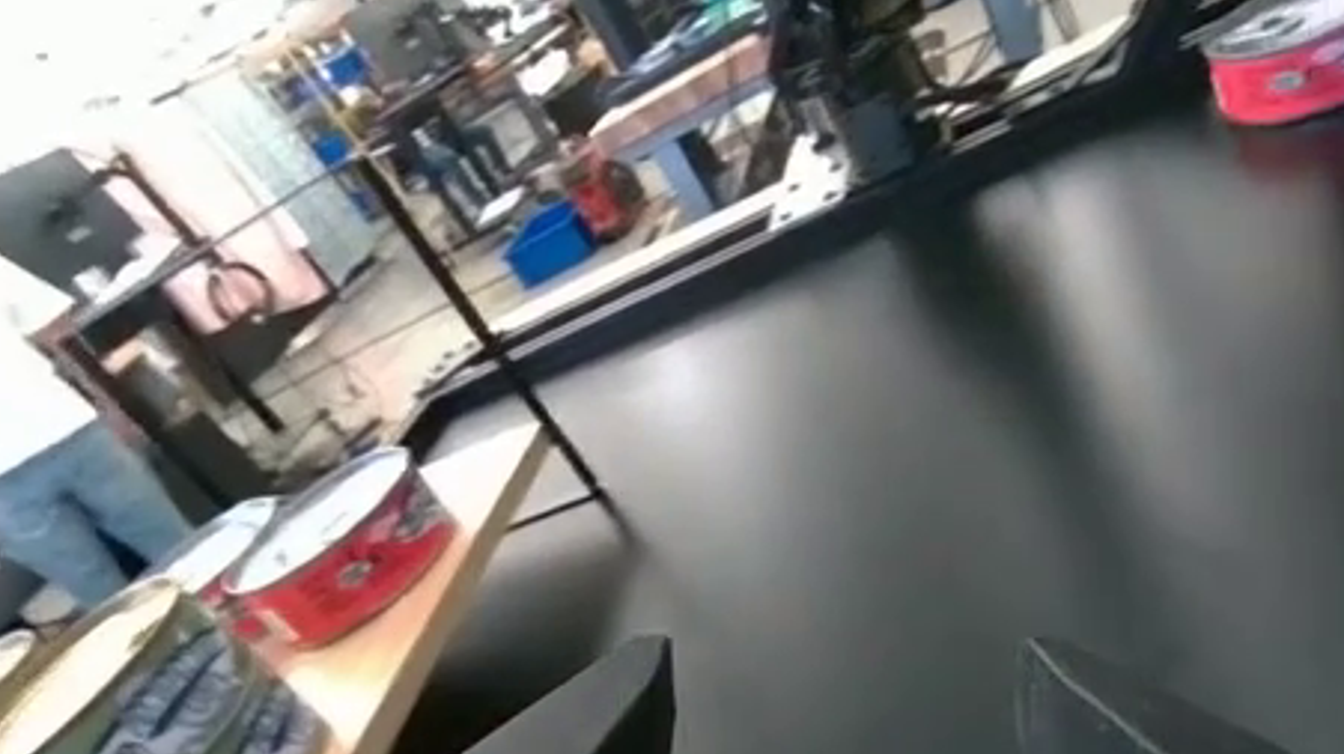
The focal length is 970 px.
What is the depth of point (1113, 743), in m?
0.082
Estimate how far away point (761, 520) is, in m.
0.367
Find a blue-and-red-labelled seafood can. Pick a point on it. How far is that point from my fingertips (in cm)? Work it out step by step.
Where the fingertips would meet: at (859, 684), depth ~ 11.0 cm
Blue-and-red-labelled seafood can: at (362, 531), depth ~ 35.4 cm
Ahead = object depth - fingertip depth = 35.4 - 11.0 = 24.4 cm
Right of the fingertips ~ -16.0 cm
Down from the fingertips ~ -1.3 cm
Straight-line distance = sqrt(ahead**2 + right**2 + down**2) = sqrt(24.4**2 + (-16.0)**2 + (-1.3)**2) = 29.2 cm
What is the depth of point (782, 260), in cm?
58.0
